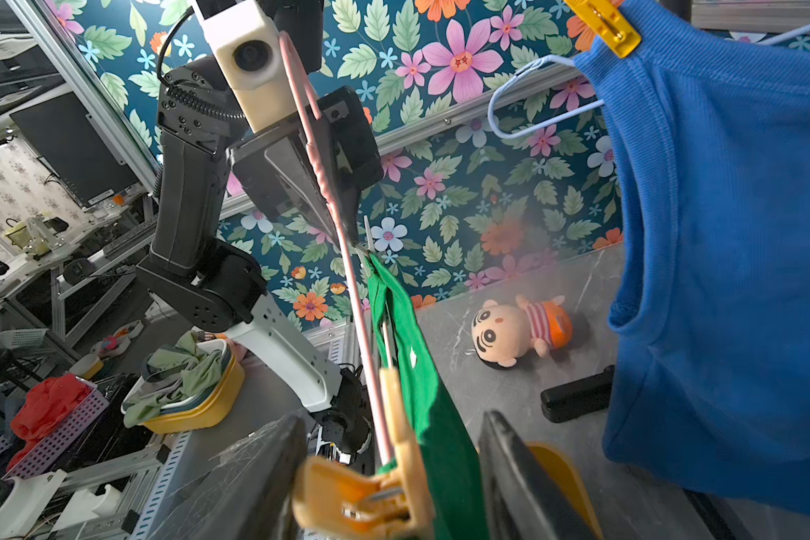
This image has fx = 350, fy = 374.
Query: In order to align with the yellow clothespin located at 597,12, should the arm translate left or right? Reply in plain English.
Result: Looks like right.
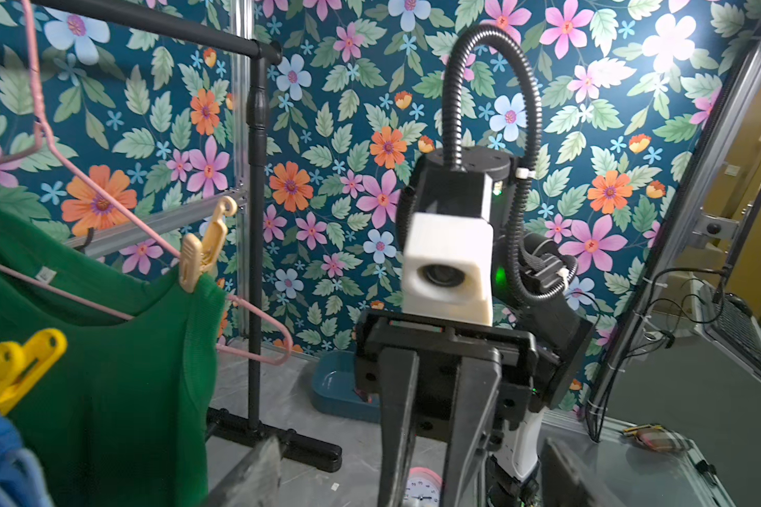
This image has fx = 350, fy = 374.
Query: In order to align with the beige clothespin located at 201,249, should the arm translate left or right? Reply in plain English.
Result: Looks like left.
